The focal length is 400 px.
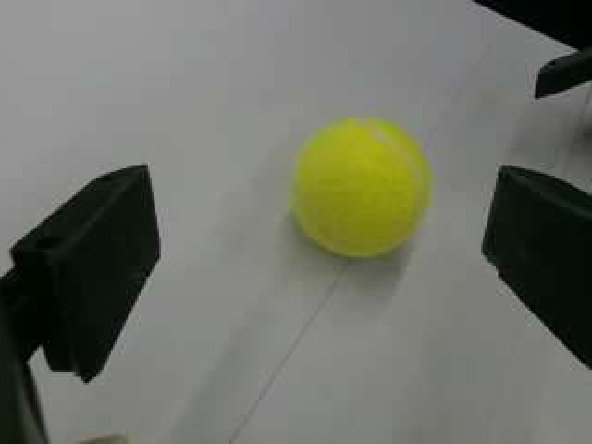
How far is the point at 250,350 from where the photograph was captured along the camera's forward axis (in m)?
0.177

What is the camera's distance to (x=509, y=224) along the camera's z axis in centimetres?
9.2

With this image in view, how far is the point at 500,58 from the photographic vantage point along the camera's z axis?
35.5 cm

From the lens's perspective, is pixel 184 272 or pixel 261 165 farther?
pixel 261 165

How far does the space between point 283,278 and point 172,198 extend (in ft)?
0.237

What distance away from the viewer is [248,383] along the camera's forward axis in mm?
169

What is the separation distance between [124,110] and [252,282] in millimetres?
133

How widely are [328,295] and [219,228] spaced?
0.065 metres

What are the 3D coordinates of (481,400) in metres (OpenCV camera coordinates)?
(0.086, 0.083, 0.185)

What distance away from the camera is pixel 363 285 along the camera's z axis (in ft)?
0.672

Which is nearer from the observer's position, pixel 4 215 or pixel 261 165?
pixel 4 215

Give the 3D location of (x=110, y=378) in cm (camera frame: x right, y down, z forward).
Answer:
(-7.5, 6.3, 16.1)

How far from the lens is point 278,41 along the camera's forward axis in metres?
0.304

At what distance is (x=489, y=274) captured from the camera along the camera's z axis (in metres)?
0.224

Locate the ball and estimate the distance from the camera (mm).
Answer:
[361, 185], 164 mm

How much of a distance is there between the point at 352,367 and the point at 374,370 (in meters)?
0.011

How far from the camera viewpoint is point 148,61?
266 mm

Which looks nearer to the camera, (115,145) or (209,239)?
(209,239)
